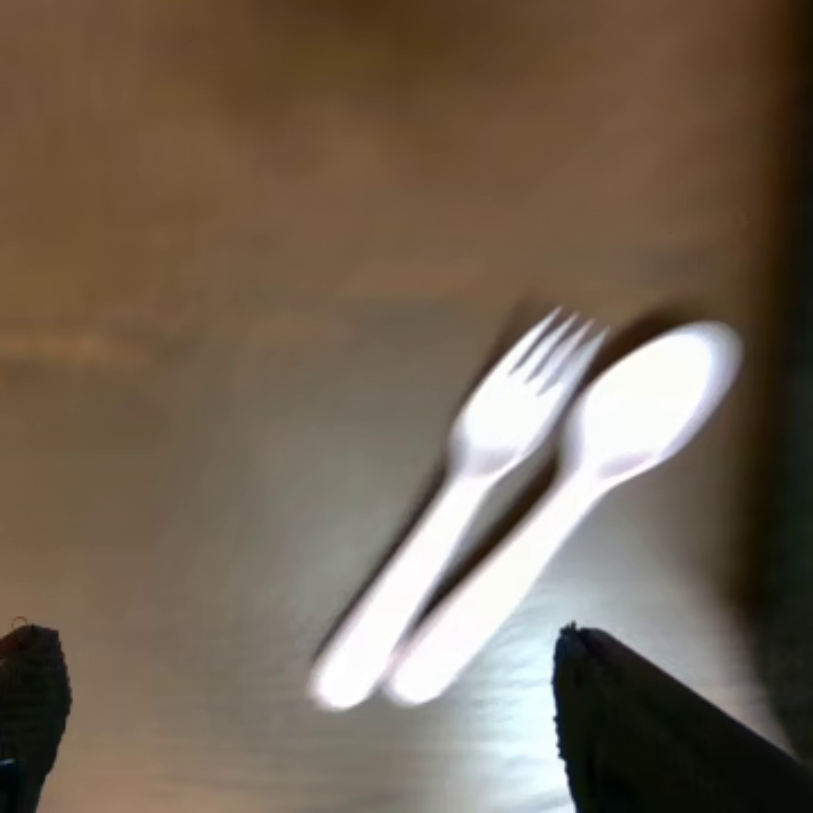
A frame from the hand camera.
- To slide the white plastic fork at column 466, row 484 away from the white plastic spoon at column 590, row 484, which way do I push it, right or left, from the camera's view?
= left
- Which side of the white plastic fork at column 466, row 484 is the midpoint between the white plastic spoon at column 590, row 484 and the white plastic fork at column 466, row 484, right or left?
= right
